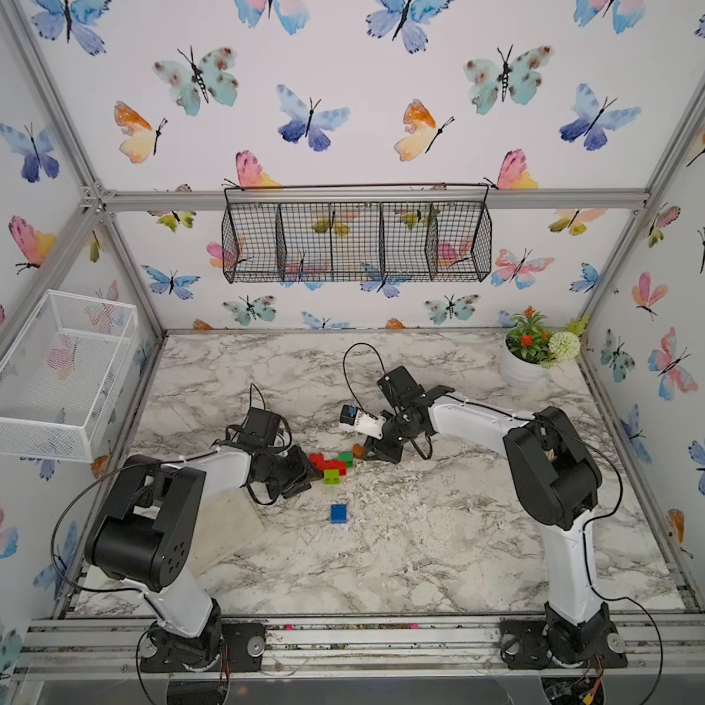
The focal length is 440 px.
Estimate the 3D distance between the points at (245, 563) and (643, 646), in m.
0.721
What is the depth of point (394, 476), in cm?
95.9
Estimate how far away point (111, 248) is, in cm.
102.4
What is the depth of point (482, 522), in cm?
89.6
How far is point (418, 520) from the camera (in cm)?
89.7
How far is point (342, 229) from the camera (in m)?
0.991
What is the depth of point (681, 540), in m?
0.901
